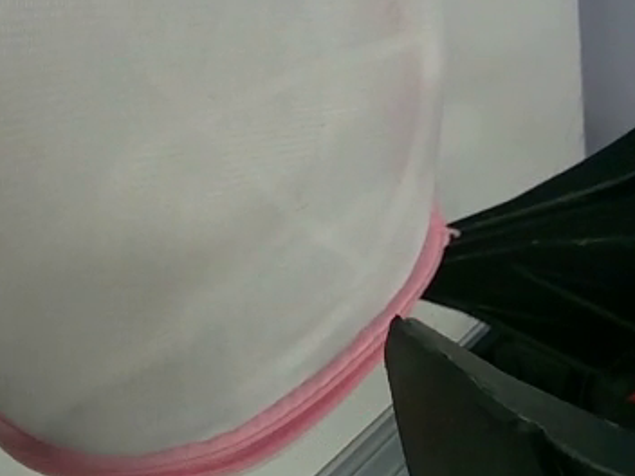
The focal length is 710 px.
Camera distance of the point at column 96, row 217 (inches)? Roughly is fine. 5 inches.
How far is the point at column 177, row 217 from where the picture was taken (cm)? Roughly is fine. 14 centimeters.
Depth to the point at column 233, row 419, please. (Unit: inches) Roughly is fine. 6 inches.
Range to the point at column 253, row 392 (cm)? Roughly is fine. 16 centimeters.
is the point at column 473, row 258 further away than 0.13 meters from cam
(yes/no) Yes.
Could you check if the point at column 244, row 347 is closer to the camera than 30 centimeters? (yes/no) Yes.
